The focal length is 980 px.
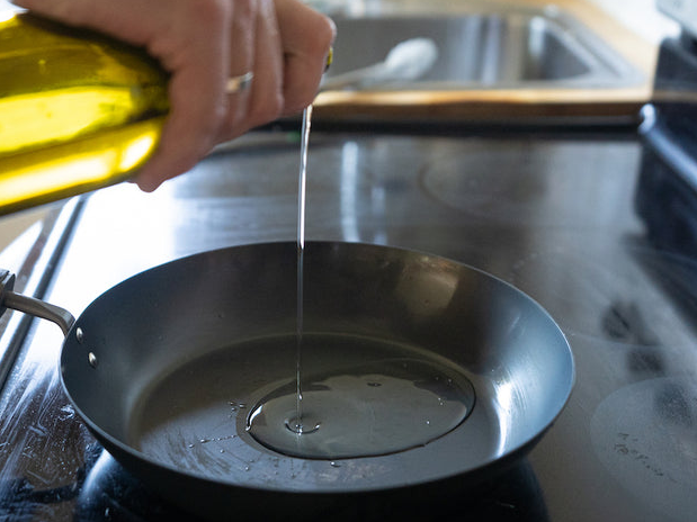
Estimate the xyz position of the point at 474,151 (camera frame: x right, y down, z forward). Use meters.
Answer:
(0.12, -0.11, 0.96)

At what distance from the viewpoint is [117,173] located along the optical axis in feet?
1.52

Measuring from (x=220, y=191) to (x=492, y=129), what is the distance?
317 mm

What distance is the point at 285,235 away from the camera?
0.75m

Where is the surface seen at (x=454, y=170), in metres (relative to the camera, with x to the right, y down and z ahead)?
(0.10, -0.08, 0.91)

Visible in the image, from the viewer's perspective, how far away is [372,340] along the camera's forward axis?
613 mm

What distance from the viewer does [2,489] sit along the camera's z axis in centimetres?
45

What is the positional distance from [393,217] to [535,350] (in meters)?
0.28

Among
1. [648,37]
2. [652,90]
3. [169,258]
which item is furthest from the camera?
[648,37]

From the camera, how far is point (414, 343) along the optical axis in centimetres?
61

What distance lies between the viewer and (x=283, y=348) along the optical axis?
23.7 inches

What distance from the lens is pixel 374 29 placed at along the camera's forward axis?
153cm

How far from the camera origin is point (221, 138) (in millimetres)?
481

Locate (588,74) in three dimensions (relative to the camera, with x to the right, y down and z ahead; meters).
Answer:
(0.29, -0.23, 1.21)

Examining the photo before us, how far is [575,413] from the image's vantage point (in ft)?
1.76

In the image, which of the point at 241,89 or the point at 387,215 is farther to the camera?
the point at 387,215

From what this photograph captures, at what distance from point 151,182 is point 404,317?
0.21 m

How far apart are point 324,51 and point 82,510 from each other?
25 centimetres

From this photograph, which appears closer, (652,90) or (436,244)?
(436,244)

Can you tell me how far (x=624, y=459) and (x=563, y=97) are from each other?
24.0 inches

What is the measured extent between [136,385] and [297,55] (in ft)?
0.68

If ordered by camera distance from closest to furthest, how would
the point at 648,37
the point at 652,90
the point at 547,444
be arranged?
the point at 547,444, the point at 652,90, the point at 648,37

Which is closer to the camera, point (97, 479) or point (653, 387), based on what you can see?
point (97, 479)
